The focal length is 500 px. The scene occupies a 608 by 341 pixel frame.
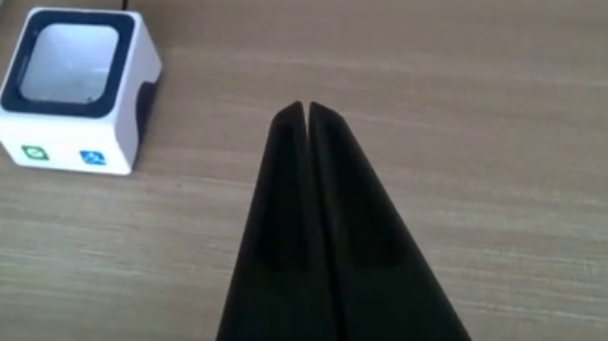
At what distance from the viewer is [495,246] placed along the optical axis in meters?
0.375

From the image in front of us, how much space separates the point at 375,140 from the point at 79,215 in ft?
0.776

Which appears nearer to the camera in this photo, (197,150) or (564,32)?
(197,150)

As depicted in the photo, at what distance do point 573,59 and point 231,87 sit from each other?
310mm

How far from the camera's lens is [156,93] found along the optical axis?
1.361ft

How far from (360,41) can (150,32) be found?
19.6 centimetres

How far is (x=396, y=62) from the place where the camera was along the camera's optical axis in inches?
17.73

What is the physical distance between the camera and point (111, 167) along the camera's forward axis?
36.2cm

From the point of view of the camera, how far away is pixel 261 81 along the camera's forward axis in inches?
16.86

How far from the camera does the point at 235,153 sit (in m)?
0.390

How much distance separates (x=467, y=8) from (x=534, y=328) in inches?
11.79

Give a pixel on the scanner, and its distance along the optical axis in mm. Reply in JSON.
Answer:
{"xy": [73, 87], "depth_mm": 347}

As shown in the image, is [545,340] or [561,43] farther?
[561,43]

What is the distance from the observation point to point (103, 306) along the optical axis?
0.328 meters

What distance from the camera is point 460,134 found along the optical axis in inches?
16.42

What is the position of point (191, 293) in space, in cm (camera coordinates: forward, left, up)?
(33.6, 7.7, -8.4)

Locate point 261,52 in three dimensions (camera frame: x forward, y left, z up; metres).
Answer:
(0.446, 0.039, 0.108)
